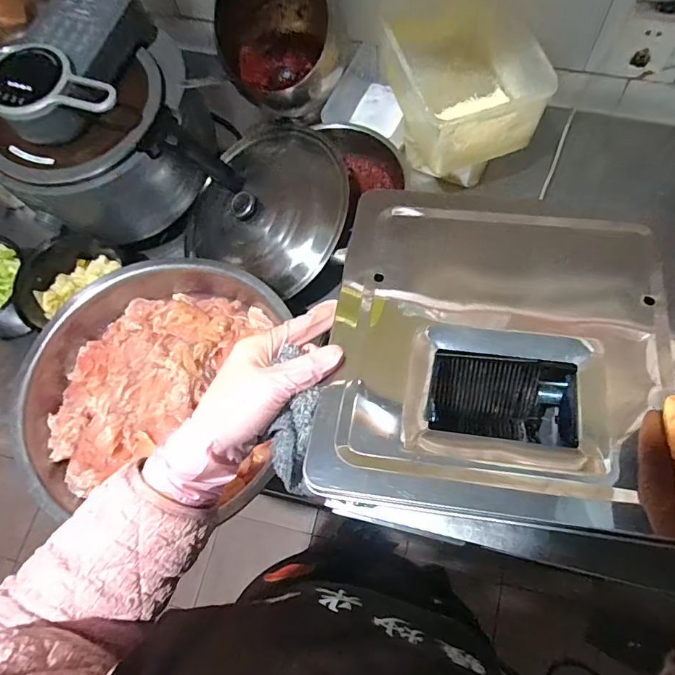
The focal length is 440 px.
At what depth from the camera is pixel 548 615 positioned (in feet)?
3.568

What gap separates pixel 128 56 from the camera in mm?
744

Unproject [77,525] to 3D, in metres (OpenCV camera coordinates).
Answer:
(-0.190, 0.142, 0.331)

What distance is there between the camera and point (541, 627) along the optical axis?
1.091 metres

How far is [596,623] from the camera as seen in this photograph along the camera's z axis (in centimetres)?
97.0

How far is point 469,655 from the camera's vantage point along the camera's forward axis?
0.262m

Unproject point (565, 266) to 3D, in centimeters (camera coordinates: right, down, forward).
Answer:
(39.1, -11.5, 73.7)

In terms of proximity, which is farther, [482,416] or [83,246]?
[83,246]

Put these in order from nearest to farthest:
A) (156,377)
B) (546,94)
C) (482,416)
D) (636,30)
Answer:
1. (482,416)
2. (156,377)
3. (546,94)
4. (636,30)

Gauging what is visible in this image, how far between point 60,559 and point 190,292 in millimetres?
457

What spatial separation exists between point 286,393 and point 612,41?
32.97 inches

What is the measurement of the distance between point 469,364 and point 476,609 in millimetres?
1225

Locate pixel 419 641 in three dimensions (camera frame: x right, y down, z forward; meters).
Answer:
(0.053, 0.195, 0.257)

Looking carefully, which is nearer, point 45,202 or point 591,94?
point 45,202

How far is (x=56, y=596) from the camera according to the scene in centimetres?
31.4

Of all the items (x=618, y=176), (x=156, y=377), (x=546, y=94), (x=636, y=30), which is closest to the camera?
(x=156, y=377)

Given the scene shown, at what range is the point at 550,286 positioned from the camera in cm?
76.0

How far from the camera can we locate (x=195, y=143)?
0.759 meters

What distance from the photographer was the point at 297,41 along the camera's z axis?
91.0cm

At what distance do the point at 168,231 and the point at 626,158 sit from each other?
0.828 meters

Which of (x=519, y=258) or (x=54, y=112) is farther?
(x=519, y=258)

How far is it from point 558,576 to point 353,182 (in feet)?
3.715

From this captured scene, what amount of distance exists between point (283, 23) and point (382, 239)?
2.200 feet
